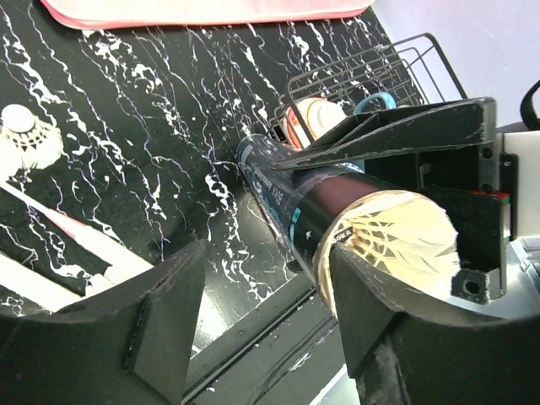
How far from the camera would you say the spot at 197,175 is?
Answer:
Approximately 484 millimetres.
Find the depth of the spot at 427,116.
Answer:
Approximately 172 millimetres.
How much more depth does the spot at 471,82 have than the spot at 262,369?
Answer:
Approximately 282 millimetres.
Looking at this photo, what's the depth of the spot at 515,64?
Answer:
Approximately 673 millimetres.
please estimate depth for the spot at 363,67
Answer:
Approximately 700 millimetres.
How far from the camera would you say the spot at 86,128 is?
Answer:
Approximately 429 millimetres.
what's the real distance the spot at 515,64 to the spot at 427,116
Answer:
Approximately 699 millimetres.
